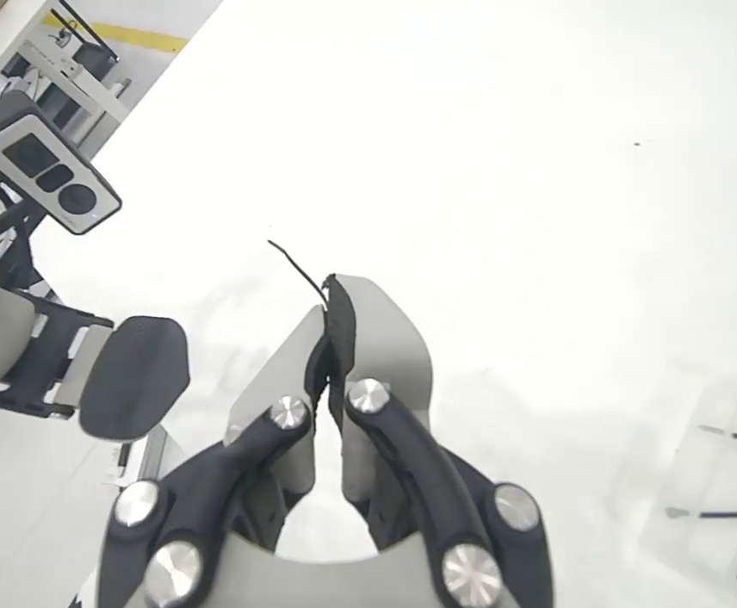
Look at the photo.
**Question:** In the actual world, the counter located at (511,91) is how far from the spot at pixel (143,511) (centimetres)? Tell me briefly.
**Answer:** Close to 36.3 centimeters.

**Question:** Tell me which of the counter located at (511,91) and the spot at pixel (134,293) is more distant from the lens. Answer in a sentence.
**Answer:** The spot at pixel (134,293) is the farther one.

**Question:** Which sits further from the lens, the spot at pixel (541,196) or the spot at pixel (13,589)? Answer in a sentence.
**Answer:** The more distant is the spot at pixel (13,589).

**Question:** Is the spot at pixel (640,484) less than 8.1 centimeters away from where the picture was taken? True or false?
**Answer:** False.

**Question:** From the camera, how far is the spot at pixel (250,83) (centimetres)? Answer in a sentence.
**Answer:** It's about 43.4 centimeters away.

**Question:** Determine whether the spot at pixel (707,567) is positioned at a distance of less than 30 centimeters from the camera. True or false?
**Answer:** True.

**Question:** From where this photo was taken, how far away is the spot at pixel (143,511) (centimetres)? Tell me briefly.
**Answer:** About 6.4 centimeters.

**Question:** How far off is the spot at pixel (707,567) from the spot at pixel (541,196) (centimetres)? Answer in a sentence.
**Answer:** It comes to 21.9 centimeters.

